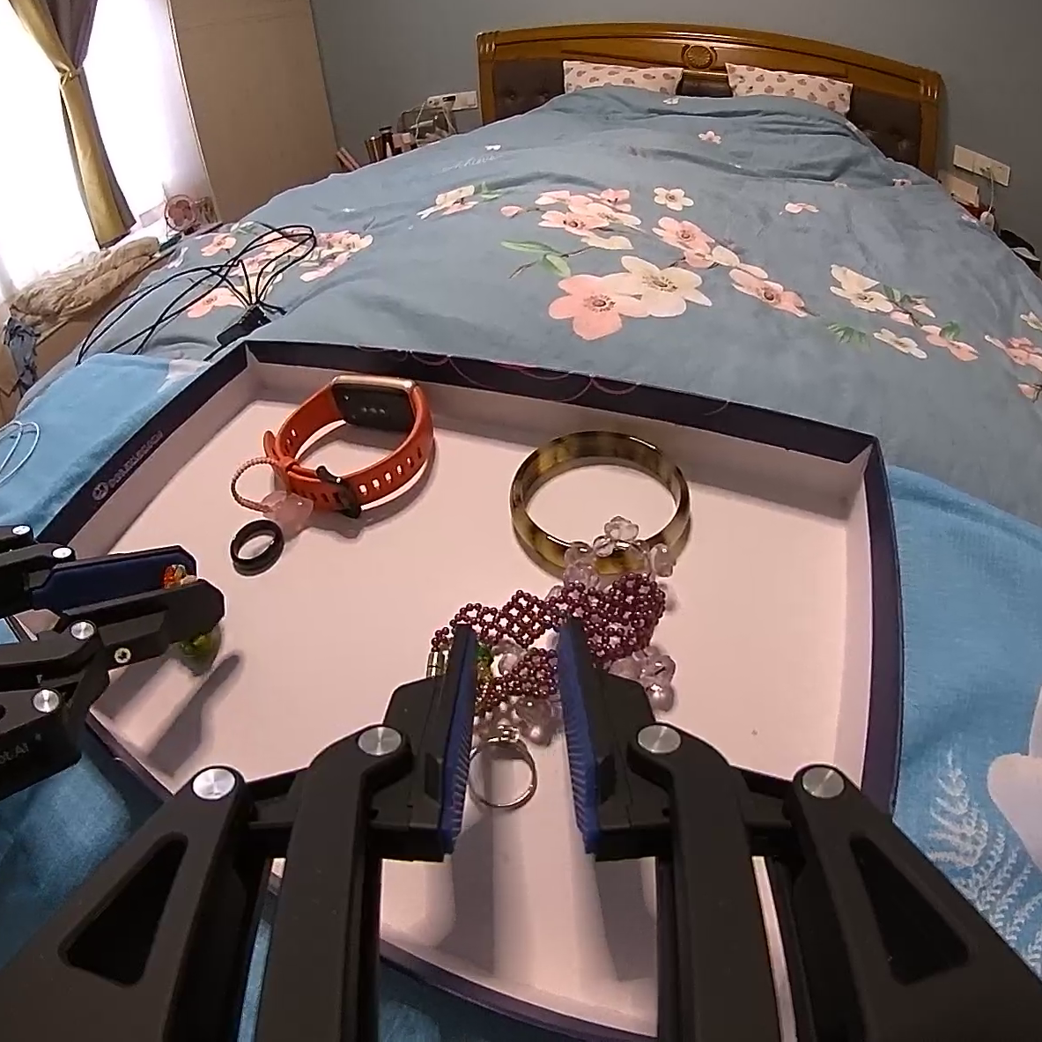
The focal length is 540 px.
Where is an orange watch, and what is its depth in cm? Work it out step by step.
Pixel: (358, 400)
Edge pixels: (291, 493), (422, 391)
Size in pixels = √((422 - 291)² + (493 - 391)²) = 166 px
Real size ≈ 6.5 cm
Depth = focal length · real size / size in pixels = 540 · 6.5 / 166 = 21.1 cm
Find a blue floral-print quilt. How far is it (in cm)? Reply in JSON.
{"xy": [724, 248], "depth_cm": 58.1}
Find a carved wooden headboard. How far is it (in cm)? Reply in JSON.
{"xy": [519, 65], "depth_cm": 162.3}
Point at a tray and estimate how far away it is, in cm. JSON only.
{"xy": [778, 630], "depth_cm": 14.8}
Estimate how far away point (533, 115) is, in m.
1.426
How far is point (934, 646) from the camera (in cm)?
13.1
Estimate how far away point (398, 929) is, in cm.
10.0
